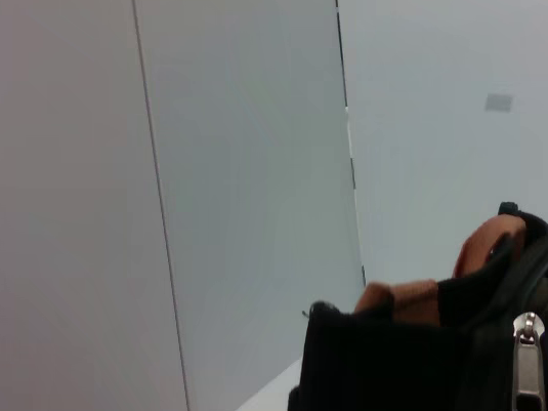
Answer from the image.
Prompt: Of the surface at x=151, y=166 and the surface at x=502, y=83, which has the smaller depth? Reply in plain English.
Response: Going with the surface at x=151, y=166.

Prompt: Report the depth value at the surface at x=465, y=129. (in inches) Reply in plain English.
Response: 32 inches or so.

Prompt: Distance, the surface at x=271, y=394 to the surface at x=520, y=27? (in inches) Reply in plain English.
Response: Close to 21 inches.

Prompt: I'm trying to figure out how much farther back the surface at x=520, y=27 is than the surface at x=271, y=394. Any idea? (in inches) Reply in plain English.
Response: By about 4 inches.

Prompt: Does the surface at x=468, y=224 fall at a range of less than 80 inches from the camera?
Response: yes

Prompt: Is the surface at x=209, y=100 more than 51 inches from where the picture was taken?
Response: no

